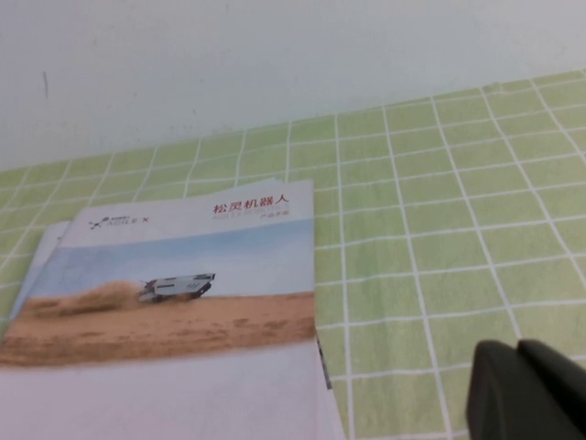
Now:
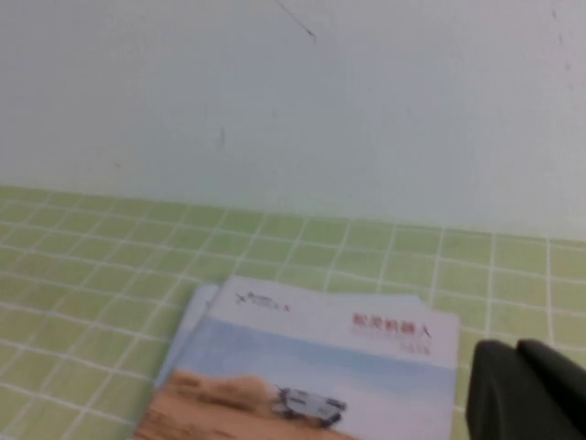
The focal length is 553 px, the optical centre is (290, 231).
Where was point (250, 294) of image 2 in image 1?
[105, 219]
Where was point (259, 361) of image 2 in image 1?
[121, 267]
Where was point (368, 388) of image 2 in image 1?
[235, 256]
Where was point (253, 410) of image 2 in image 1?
[119, 306]
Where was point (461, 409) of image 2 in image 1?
[324, 247]
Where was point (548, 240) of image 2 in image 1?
[384, 107]
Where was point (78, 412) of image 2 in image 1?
out of view
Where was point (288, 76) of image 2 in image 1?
out of view
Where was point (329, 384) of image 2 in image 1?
[195, 264]
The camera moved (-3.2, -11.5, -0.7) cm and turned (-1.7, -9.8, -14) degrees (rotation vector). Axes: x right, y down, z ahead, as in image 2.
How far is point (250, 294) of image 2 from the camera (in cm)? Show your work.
In image 1: (105, 219)
Lens distortion: small
Corrected for the turn = (105, 219) rotated by (1.7, 9.8, 14) degrees = (214, 172)
Parallax in y = 172 − 294 = -122 px
Pixels from centre = 172 − 231 = -59 px
Depth = (focal length × move down − pixels from centre × move ahead) ÷ parallax = (553 × (-11.5) − (-59) × (-0.7)) ÷ (-122) = (-6359.5 − 41.3) ÷ (-122) = -6400.8 ÷ (-122) = 52.5 cm
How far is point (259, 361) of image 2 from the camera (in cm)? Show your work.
In image 1: (121, 267)
Lens distortion: small
Corrected for the turn = (121, 267) rotated by (1.7, 9.8, 14) degrees = (218, 221)
Parallax in y = 221 − 361 = -140 px
Pixels from centre = 221 − 231 = -10 px
Depth = (focal length × move down − pixels from centre × move ahead) ÷ parallax = (553 × (-11.5) − (-10) × (-0.7)) ÷ (-140) = (-6359.5 − 7) ÷ (-140) = -6366.5 ÷ (-140) = 45.5 cm
